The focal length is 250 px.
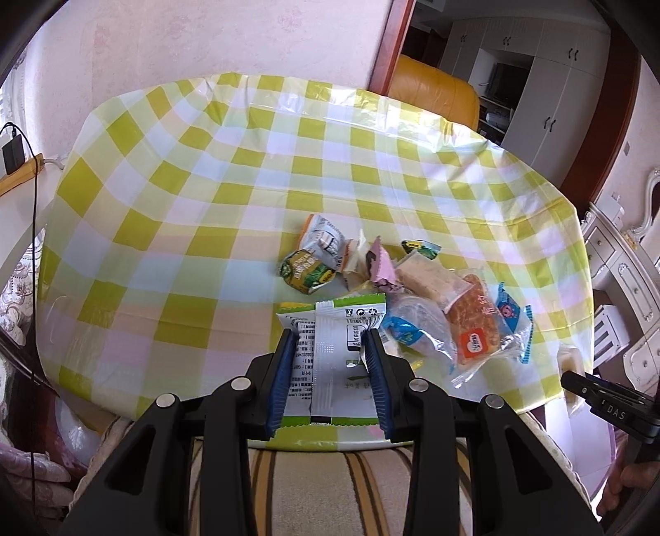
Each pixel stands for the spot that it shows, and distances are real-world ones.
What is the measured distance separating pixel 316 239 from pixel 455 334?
176 millimetres

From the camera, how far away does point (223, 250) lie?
28.1 cm

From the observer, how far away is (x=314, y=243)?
0.914 ft

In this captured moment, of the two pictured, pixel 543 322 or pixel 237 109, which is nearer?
pixel 543 322

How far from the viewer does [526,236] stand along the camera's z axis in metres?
0.415

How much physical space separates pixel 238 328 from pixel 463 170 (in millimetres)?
580

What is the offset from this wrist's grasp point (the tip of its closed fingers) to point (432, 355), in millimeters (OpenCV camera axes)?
(83, 31, 59)

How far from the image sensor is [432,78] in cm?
101.7

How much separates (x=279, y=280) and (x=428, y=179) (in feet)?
1.356

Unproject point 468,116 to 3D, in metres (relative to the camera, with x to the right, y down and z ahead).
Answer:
(0.846, -0.975, 1.177)

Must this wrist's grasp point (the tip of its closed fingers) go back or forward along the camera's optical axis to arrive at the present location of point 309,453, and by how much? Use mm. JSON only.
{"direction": "forward", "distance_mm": 29}

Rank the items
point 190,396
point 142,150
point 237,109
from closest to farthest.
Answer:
point 190,396, point 142,150, point 237,109

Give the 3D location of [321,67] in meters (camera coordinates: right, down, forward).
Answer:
(-0.028, -0.609, 0.563)

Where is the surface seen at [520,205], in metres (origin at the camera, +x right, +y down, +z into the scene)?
(0.428, -0.155, 0.443)

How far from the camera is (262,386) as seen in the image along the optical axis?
7.6cm

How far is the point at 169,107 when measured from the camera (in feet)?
1.035

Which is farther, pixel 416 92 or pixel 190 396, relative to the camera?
pixel 416 92

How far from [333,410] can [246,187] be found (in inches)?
14.28

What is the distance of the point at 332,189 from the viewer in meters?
0.421

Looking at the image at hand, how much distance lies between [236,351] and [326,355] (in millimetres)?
131

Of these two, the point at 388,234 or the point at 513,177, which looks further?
the point at 513,177

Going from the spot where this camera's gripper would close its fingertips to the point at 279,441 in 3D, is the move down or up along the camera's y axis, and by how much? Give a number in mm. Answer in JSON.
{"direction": "down", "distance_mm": 94}

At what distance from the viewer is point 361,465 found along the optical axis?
146 millimetres

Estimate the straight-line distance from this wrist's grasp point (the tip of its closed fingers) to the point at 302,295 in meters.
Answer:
0.136

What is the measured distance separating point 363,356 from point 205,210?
1.027ft

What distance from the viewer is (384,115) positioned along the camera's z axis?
1.652ft

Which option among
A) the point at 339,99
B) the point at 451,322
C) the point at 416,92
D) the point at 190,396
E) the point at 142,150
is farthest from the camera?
the point at 416,92
